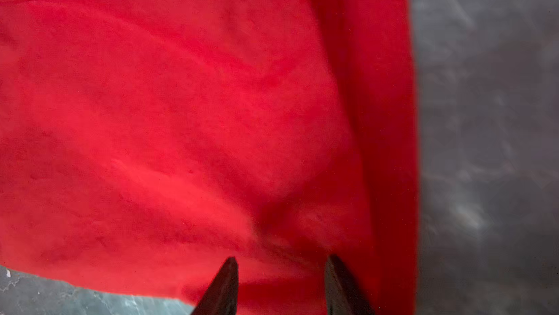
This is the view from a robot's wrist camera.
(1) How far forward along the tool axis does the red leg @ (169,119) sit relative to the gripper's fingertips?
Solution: About 3.7 cm along the axis.
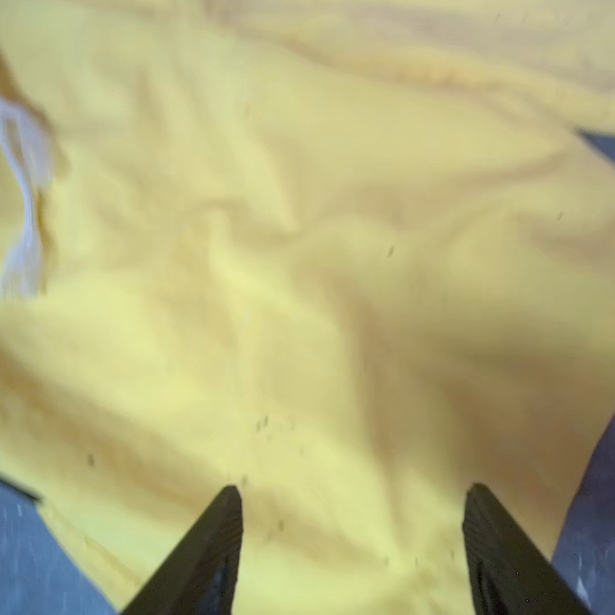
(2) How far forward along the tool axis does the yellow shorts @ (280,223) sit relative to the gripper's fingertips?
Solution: About 12.4 cm along the axis.
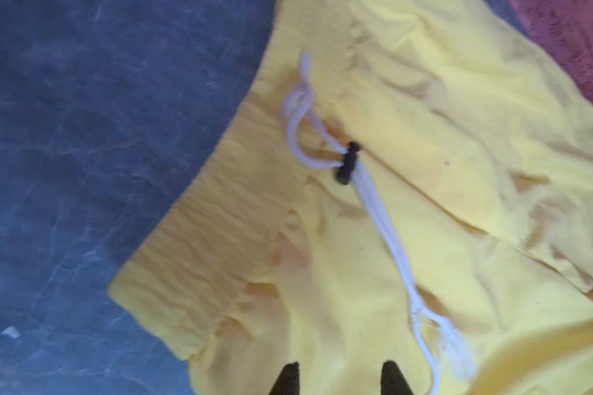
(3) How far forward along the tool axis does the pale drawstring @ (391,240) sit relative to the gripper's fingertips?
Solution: About 9.5 cm along the axis.
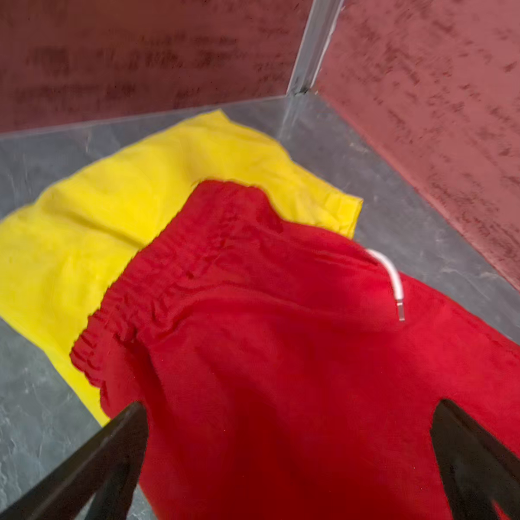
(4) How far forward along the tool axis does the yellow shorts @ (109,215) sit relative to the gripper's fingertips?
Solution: About 19.5 cm along the axis.
